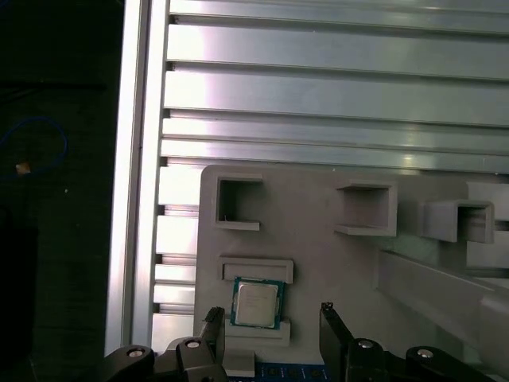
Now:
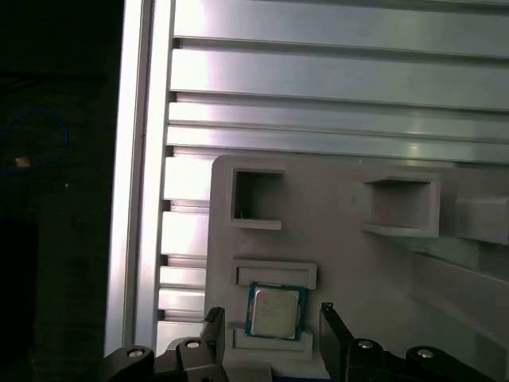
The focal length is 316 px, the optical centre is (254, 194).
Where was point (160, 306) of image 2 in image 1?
[155, 300]
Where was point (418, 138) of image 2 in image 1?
[387, 149]
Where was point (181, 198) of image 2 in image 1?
[174, 203]
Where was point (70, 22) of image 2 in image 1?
[70, 33]
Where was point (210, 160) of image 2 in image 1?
[200, 169]
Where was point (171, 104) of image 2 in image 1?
[165, 120]
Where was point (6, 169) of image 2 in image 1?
[7, 175]
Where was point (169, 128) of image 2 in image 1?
[163, 141]
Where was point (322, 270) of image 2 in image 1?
[298, 267]
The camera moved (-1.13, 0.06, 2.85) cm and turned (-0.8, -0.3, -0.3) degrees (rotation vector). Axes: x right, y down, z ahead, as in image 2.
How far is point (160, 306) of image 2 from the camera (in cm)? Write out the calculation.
Match in image 1: (155, 300)
Lens distortion: small
Corrected for the turn = (155, 300) rotated by (0.8, 0.3, 0.3) degrees = (157, 294)
Disparity in y = 294 - 306 = -12 px
Pixels from centre = 294 - 194 = 100 px
Depth = (focal length × move down - pixels from centre × move ahead) / disparity = (316 × 0.06 - 100 × 2.85) / (-12) = (18.96 - 285) / (-12) = -266.04 / (-12) = 22.2 cm
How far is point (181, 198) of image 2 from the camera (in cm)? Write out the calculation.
Match in image 1: (174, 203)
Lens distortion: small
Corrected for the turn = (174, 203) rotated by (0.8, 0.3, 0.3) degrees = (176, 198)
Disparity in x = 176 - 181 = -5 px, too small to triangulate
Depth ≈ 23.0 cm
